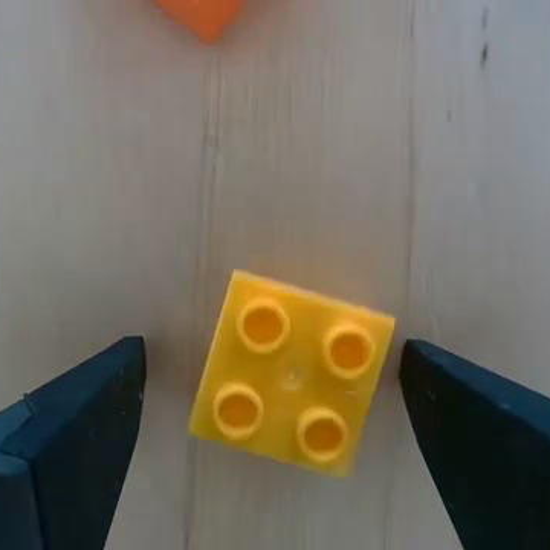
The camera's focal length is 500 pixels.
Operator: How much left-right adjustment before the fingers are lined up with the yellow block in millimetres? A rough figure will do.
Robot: right 2
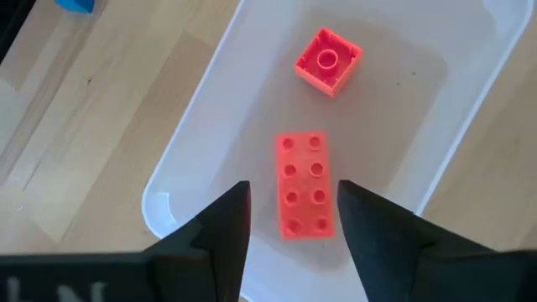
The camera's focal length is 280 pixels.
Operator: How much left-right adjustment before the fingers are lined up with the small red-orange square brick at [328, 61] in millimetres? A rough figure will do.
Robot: right 29
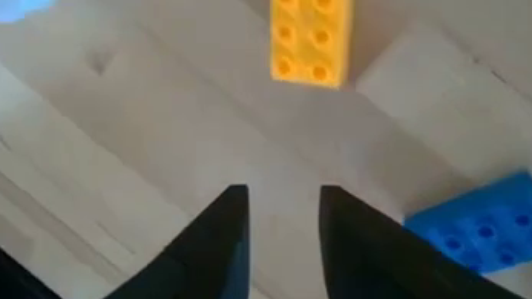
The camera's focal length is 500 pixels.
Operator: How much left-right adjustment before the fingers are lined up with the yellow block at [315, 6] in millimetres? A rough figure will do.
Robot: right 18
